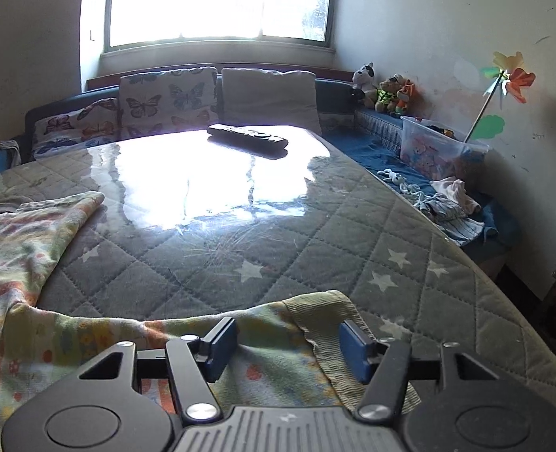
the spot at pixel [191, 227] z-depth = 265mm
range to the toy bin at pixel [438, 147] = 1173mm
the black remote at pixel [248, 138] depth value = 484mm
